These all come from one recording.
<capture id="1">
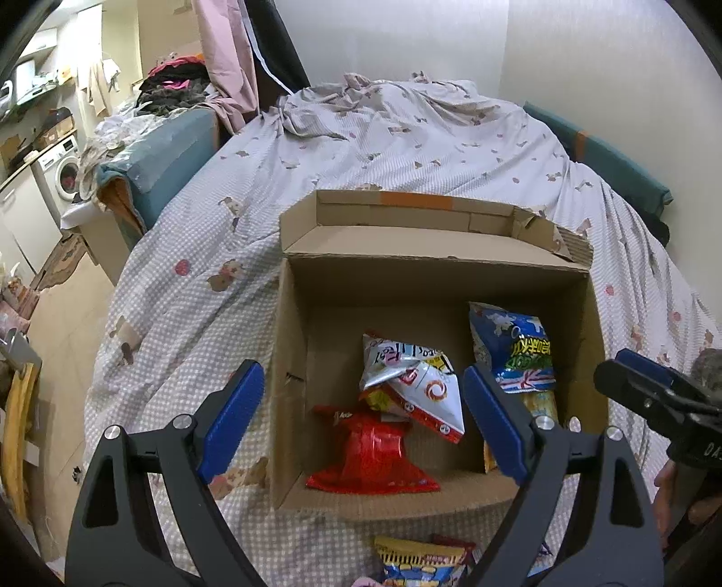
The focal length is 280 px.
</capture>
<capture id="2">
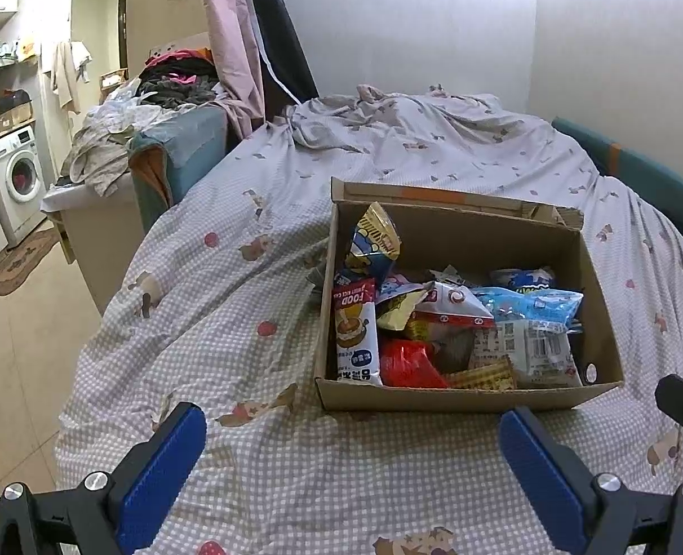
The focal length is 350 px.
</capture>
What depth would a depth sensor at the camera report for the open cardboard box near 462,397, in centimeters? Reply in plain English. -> I'd estimate 24 centimetres.
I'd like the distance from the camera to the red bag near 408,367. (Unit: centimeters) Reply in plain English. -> Its depth is about 28 centimetres.
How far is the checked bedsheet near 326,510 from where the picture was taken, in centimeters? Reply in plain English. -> Approximately 22 centimetres.
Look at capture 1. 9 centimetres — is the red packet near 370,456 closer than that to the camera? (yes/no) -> No.
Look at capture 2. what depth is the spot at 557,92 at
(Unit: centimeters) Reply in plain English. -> It's roughly 133 centimetres from the lens.
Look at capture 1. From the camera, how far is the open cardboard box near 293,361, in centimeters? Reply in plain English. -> 21 centimetres.
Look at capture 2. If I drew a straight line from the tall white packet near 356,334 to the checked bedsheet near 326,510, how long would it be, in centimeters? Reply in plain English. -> Straight line: 14 centimetres.
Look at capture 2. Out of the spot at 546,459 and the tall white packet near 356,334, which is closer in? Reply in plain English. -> The spot at 546,459 is closest.
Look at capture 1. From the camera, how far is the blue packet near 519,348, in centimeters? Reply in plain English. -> Depth: 21 centimetres.
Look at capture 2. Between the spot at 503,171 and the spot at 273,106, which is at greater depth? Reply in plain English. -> The spot at 273,106 is more distant.
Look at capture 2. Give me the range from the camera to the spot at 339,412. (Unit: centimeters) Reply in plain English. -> Roughly 30 centimetres from the viewpoint.
